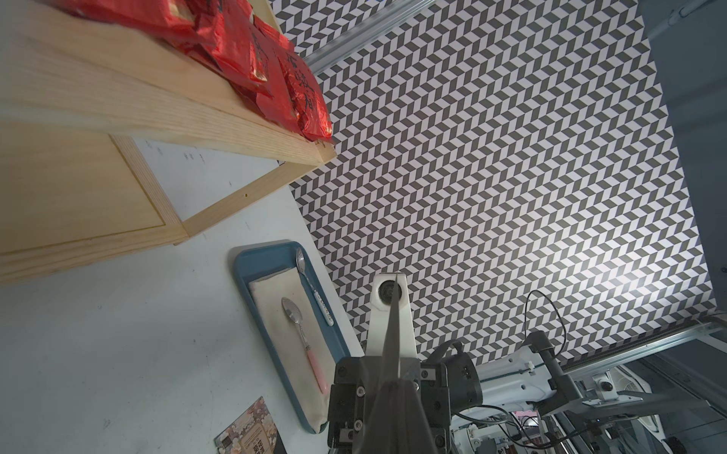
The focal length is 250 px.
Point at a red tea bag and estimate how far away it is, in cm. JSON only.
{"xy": [165, 19], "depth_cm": 9.9}
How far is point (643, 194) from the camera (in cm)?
62.3
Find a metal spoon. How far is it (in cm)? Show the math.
Pixel: (299, 252)
Opposite edges: (296, 252), (329, 325)
Size in pixels = sqrt((329 - 296)^2 + (325 - 252)^2) = 80 px
Physical size: about 17.9 cm
Distance from the camera = focal length * physical size / size in pixels = 250 * 17.9 / 80 = 55.9 cm
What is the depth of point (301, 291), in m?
0.523
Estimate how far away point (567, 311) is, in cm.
69.2
